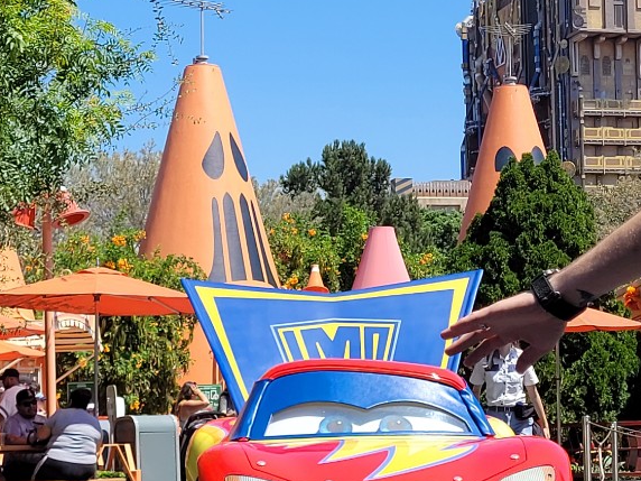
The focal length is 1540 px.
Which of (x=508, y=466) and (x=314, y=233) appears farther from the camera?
(x=314, y=233)

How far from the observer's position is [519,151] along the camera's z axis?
41.8 metres

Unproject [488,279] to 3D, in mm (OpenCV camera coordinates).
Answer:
(2576, 604, 23723)

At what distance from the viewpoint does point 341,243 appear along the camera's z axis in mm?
48892

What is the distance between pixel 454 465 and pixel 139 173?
55.8m

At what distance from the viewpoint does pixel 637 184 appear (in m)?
64.7

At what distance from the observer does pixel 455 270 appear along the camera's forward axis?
24.3 metres

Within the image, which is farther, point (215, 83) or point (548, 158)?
point (215, 83)

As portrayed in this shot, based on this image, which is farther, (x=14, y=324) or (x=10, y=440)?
(x=14, y=324)

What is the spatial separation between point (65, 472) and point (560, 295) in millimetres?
12804

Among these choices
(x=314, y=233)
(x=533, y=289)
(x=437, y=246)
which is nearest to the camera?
(x=533, y=289)

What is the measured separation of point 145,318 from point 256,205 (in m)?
7.90

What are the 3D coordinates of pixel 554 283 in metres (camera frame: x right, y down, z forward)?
(0.35, 0.06, 2.30)

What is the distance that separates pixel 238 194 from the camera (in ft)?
102

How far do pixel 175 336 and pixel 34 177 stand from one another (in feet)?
41.8

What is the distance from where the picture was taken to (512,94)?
4311cm

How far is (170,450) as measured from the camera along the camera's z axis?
56.2 ft

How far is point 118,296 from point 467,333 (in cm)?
1487

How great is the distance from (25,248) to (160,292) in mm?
10823

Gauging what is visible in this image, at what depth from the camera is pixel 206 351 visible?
29.2 m

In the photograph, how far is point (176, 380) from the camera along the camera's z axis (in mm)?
25046

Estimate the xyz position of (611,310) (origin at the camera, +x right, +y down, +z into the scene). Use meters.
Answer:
(4.76, 1.14, 25.22)

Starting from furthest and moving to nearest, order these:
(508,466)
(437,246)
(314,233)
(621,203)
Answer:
(437,246) → (621,203) → (314,233) → (508,466)
